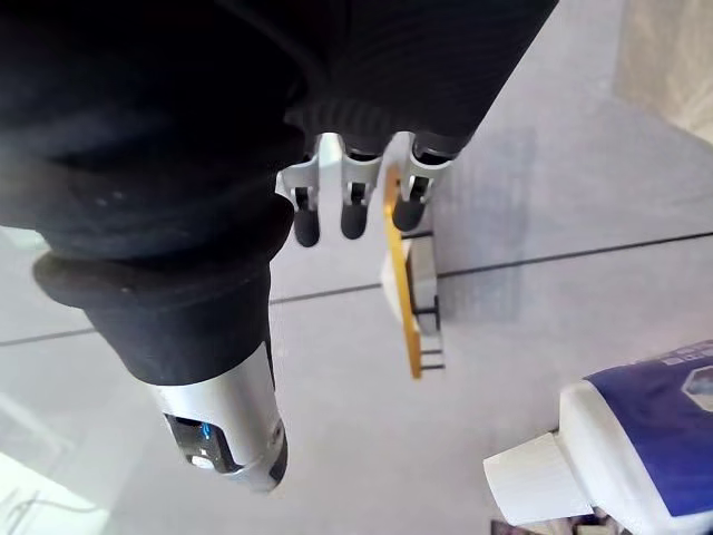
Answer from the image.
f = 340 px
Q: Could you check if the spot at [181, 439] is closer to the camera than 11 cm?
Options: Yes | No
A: Yes
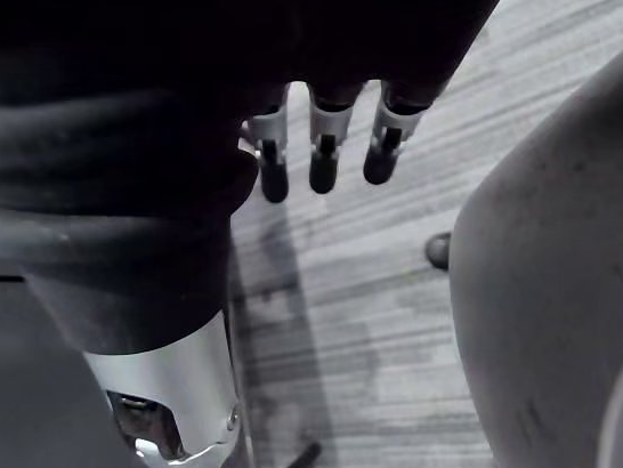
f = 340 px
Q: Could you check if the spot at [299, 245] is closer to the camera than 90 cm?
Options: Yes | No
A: Yes
